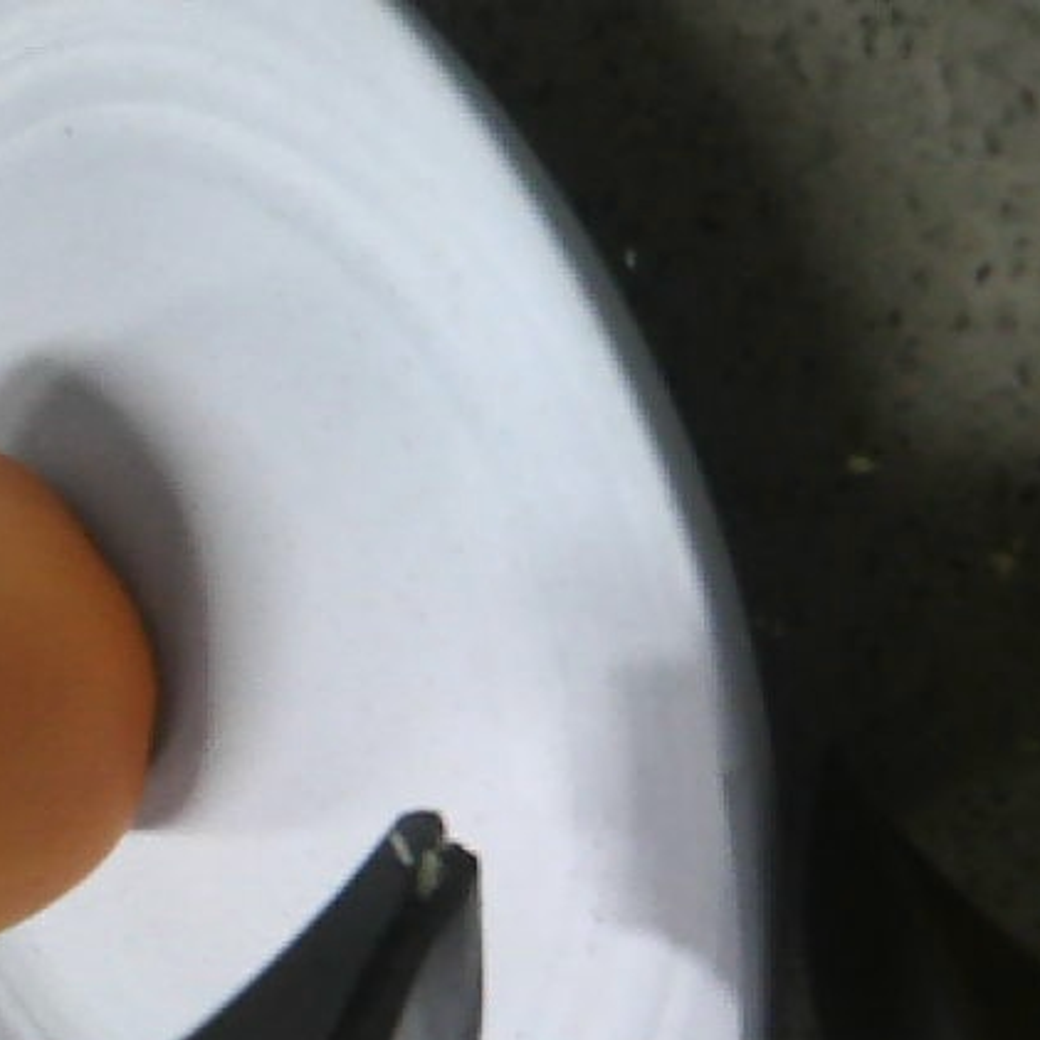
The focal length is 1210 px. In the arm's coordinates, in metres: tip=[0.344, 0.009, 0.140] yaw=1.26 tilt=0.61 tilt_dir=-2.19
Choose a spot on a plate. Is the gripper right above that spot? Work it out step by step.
Plate: at (230, 260)
Going straight down, the gripper lands at: (704, 852)
Offset right in the picture ≈ -0.068 m
Offset up in the picture ≈ 0.062 m
Picture right, in the arm's axes = (cos(yaw), sin(yaw)) = (cos(1.26), sin(1.26)) = (0.306, 0.952)
Picture up, in the arm's axes = (-sin(yaw), cos(yaw)) = (-0.952, 0.306)
Move = offset right × picture right + offset up × picture up = -0.068 × (0.306, 0.952) + 0.062 × (-0.952, 0.306) = (-0.080, -0.046) m
Target = tip + move = (0.344, 0.009) + (-0.080, -0.046) = (0.264, -0.037) m
Length of the move = √((-0.080)² + (-0.046)²) = 0.092 m
Lined up (within 0.02 m)? 0.092 ≥ 0.02, so no
